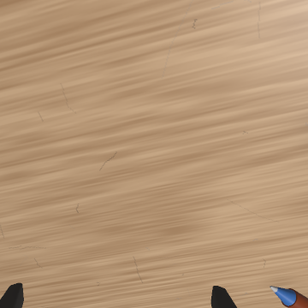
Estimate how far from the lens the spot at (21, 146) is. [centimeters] 17.2
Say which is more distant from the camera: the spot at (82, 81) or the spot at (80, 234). spot at (80, 234)
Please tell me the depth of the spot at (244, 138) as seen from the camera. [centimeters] 17.4
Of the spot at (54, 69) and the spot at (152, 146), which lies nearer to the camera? spot at (54, 69)
